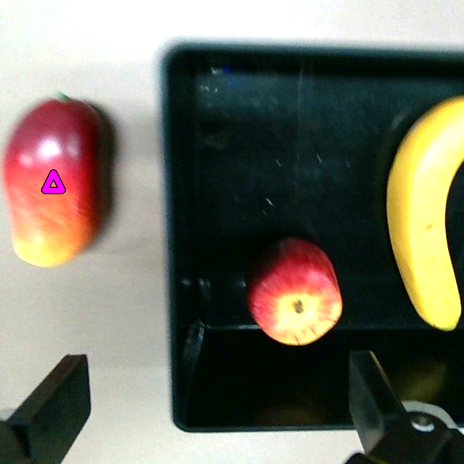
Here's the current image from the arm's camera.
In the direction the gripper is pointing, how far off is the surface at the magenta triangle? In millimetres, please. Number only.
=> 114
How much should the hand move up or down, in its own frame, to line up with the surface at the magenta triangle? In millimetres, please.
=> 61 up
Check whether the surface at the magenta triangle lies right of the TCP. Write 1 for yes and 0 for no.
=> 0
